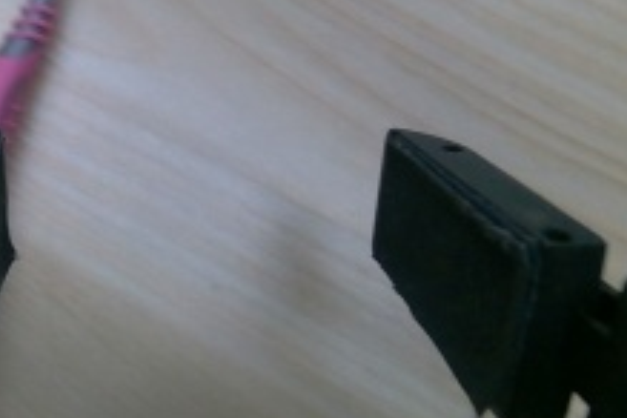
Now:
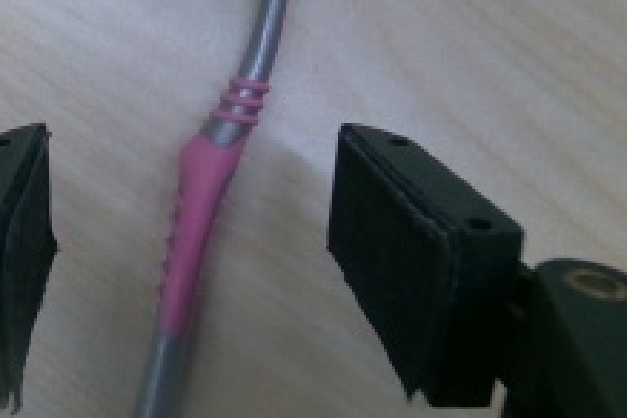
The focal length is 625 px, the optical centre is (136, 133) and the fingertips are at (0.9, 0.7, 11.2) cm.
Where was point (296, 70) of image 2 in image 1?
[87, 6]
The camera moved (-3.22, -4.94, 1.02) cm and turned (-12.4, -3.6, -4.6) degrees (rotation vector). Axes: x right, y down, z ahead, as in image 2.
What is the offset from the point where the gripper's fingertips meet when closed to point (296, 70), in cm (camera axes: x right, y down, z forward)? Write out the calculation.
In image 1: (87, 6)
Lens distortion: small
Corrected for the turn = (87, 6) rotated by (12.4, 3.6, 4.6) degrees = (141, -145)
Disparity in y = -145 - 70 = -215 px
Pixels from centre = -145 - 133 = -278 px
Depth = (focal length · move down - pixels from centre · move ahead) / disparity = (625 · (-4.94) - (-278) · 1.02) / (-215) = (-3087.5 - (-283.56)) / (-215) = -2803.94 / (-215) = 13.0 cm
Right of the camera = (x - centre x) · depth / focal length = (296 - 136) · 13.0 / 625 = 3.3 cm
Down from the camera = (y - centre y) · depth / focal length = (70 - 133) · 13.0 / 625 = -1.3 cm
From the fingertips = (right, down, depth) - fingertips = (3.3, -1.3, 13.0) - (0.9, 0.7, 11.2) = (2.4, -2.0, 1.8) cm
Would closing now pinch that exact spot? no
